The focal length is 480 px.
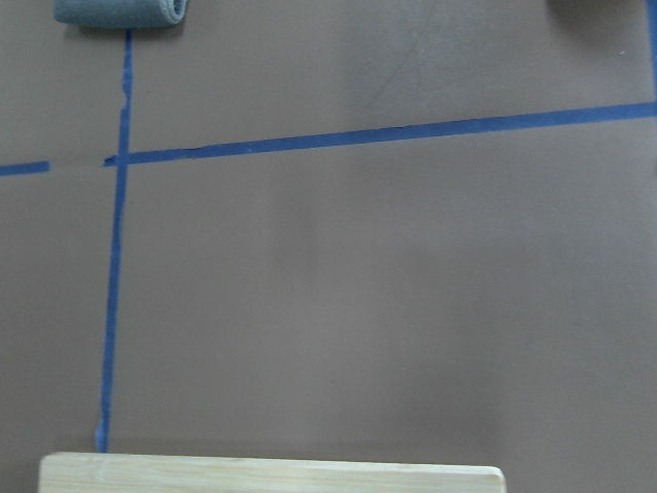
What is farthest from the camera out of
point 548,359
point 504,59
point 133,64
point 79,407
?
point 133,64

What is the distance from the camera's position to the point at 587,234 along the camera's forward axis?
316mm

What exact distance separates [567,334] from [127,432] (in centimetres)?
32.9

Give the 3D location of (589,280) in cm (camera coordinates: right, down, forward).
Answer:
(17.1, 2.2, 31.2)

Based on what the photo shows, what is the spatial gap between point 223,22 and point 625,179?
0.329 metres

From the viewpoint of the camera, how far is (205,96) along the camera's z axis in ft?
1.293

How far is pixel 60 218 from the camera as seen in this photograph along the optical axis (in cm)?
41.0

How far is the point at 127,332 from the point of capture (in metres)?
0.382

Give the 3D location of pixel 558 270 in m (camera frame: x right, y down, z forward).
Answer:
(0.153, 0.016, 0.317)

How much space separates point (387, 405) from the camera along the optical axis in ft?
1.083

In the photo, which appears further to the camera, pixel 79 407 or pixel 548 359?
pixel 79 407

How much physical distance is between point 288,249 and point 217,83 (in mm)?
153

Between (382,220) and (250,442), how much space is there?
0.617 ft

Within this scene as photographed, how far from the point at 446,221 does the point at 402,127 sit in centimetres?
7.8

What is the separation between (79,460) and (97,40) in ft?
1.154

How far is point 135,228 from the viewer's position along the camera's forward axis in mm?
392

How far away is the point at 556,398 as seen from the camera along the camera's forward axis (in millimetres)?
308

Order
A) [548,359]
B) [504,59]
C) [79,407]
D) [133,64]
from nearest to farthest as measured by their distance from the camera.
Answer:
[548,359] → [504,59] → [79,407] → [133,64]

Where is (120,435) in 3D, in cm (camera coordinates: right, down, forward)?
(-16.2, 14.7, 37.1)

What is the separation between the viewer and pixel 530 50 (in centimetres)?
33.9

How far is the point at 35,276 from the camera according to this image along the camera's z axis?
0.408 m

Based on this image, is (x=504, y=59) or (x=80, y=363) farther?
(x=80, y=363)

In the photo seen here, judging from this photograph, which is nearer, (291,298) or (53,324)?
(291,298)
